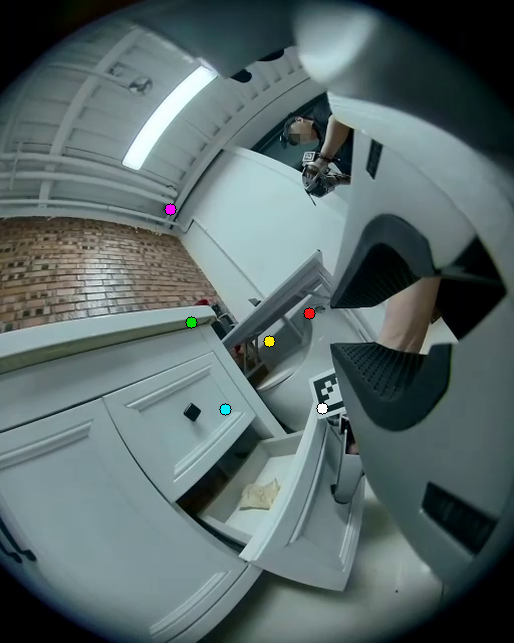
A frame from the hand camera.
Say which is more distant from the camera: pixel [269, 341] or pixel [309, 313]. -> pixel [269, 341]
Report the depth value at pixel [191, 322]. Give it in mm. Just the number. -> 406
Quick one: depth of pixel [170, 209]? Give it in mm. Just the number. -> 1558
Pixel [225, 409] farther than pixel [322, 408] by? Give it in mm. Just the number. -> 147
